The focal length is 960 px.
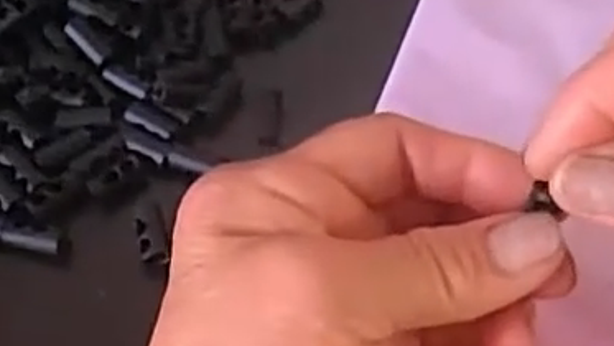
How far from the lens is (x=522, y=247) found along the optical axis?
0.221 meters

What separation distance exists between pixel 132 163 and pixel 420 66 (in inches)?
4.07

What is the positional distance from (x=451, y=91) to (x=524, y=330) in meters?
0.113

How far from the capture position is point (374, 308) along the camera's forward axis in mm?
209

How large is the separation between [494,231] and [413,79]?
0.363 ft

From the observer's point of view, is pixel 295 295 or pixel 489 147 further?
pixel 489 147

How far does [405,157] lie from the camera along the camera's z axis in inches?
9.51

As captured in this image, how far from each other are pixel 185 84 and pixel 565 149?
0.144 m

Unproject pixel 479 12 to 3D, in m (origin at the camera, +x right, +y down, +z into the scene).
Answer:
(0.062, -0.057, 0.341)

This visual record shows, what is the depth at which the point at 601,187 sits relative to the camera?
21.3 cm

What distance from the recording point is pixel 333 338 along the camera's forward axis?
0.201 m

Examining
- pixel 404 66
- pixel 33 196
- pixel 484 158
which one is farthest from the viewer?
pixel 404 66

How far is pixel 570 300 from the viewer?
27.3 cm

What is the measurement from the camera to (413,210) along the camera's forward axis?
254mm

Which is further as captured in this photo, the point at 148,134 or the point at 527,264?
the point at 148,134

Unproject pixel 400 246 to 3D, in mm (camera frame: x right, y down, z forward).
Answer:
(21, 17, 218)

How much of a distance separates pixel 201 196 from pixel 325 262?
4.0cm

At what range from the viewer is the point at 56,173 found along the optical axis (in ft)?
0.991

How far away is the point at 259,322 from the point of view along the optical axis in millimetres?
202

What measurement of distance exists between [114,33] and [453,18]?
11.9cm

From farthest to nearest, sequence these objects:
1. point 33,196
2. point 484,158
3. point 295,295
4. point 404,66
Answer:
point 404,66 → point 33,196 → point 484,158 → point 295,295

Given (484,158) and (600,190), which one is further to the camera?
(484,158)

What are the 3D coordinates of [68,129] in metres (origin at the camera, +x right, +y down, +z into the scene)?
(-0.078, -0.014, 0.311)
